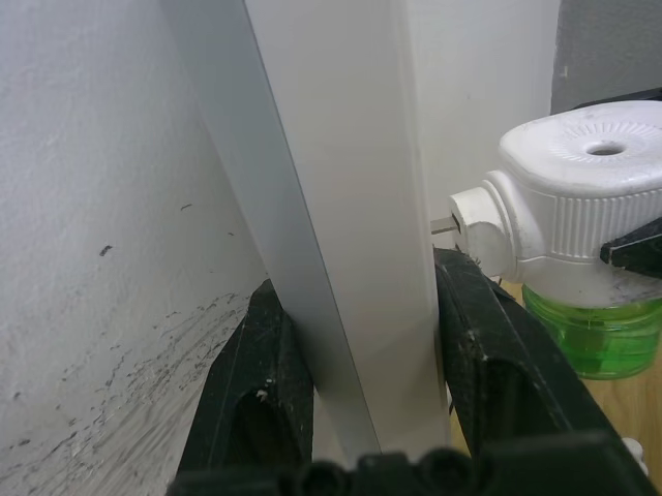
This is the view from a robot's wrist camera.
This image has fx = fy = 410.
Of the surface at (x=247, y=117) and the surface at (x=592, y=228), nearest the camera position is the surface at (x=247, y=117).
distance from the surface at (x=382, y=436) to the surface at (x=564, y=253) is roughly 6.5 centimeters
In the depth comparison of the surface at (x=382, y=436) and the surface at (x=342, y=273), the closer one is the surface at (x=342, y=273).
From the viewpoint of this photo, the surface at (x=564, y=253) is 10.4 centimeters away.
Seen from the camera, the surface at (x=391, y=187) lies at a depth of 6.0 centimeters.
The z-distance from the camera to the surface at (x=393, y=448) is 8.6 centimeters.
